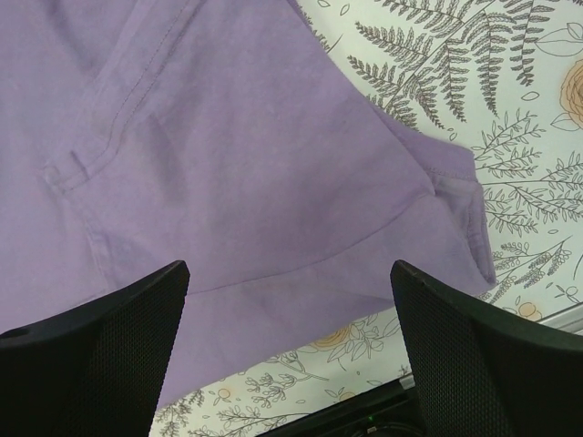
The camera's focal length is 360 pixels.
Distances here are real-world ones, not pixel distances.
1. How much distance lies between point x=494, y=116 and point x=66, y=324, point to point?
Approximately 22.6 cm
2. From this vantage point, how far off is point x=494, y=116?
Approximately 20.5 cm
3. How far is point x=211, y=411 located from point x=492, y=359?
Approximately 25.7 cm
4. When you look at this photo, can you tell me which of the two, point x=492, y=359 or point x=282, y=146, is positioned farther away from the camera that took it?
Point x=282, y=146
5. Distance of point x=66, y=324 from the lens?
Approximately 8.2 cm
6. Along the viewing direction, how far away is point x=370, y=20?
Approximately 19.7 cm
